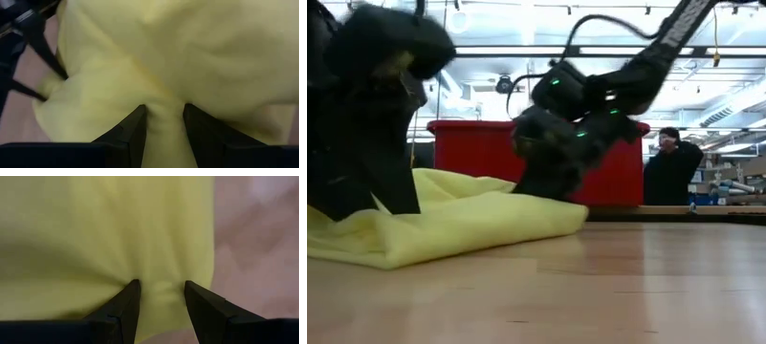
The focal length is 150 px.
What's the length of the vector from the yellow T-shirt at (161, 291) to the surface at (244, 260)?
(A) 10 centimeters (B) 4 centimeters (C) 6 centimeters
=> (A) 10 centimeters
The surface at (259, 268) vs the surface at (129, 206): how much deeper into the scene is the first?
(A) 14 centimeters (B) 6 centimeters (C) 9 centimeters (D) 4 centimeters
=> (B) 6 centimeters
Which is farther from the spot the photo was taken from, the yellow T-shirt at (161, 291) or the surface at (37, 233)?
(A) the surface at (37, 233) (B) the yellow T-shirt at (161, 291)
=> (B) the yellow T-shirt at (161, 291)
